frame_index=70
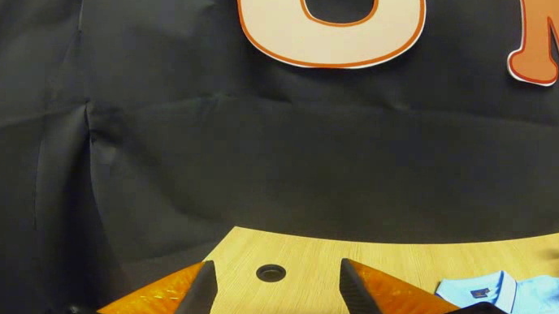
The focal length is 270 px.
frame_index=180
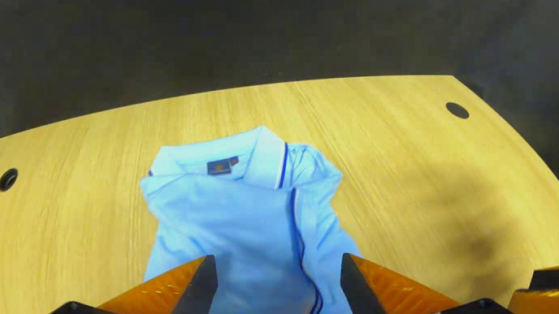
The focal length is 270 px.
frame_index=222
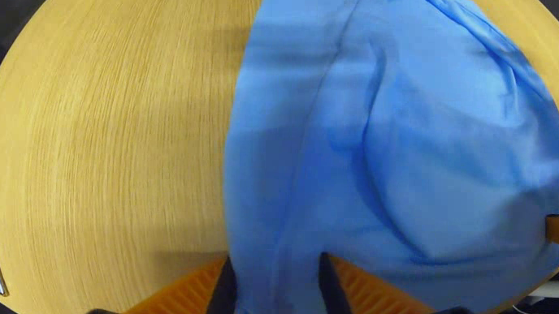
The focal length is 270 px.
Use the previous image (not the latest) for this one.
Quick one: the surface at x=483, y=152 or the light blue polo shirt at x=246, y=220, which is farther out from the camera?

the surface at x=483, y=152

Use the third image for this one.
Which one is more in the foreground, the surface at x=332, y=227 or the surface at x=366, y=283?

the surface at x=366, y=283

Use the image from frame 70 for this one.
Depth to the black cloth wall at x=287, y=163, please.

roughly 18.4 in

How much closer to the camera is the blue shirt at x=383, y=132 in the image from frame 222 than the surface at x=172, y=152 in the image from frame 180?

6.8 in

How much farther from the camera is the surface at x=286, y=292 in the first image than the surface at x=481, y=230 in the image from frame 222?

10.8 in

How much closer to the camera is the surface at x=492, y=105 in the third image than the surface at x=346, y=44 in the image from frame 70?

7.3 in

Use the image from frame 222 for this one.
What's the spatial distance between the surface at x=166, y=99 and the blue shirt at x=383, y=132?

roughly 6.0 in

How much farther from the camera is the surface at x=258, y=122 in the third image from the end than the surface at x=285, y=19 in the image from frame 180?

4.0 in

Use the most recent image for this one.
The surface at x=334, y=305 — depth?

roughly 3.9 in

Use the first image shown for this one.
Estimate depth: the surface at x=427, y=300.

roughly 3.4 in

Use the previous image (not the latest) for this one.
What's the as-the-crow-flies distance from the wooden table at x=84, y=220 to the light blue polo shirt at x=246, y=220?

roughly 8.3 in

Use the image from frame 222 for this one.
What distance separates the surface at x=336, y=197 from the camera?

roughly 6.0 in

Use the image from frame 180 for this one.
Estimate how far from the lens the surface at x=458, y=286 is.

roughly 8.0 in

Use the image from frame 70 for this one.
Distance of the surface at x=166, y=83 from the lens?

roughly 17.6 in

